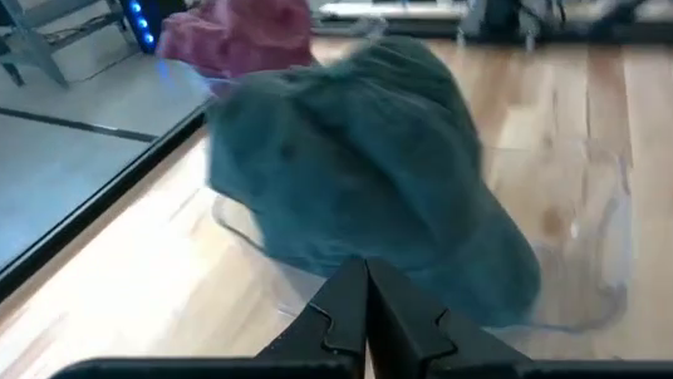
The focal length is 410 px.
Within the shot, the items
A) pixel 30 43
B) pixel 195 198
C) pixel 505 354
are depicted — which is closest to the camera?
pixel 505 354

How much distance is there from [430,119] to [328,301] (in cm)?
20.8

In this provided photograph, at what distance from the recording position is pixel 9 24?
10.065ft

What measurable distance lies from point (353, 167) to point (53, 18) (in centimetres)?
394.5

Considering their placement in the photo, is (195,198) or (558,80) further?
(558,80)

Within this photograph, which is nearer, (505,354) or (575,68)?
(505,354)

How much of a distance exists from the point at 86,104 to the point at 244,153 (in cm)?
311.2

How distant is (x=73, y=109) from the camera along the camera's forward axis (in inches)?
109.54

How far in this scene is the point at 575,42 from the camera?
0.682 m

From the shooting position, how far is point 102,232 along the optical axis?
1.553ft

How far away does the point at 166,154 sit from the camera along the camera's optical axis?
1.911 feet

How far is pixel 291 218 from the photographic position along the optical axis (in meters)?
0.258

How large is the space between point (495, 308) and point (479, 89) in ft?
1.352

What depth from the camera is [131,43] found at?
359.2 centimetres

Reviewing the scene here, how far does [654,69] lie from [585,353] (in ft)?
1.649

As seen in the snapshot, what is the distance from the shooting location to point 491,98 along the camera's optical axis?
587mm

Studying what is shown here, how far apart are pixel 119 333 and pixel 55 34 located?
3783 millimetres

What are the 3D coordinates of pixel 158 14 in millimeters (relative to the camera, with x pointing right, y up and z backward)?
(-1506, 1482, -3474)

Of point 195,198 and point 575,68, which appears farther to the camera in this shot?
point 575,68

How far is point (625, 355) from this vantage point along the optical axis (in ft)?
0.958

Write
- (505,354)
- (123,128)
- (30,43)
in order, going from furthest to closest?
1. (30,43)
2. (123,128)
3. (505,354)

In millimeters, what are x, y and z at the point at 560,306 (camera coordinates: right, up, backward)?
(183, -96, -328)

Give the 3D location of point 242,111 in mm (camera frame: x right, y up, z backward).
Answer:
(-58, 48, -253)
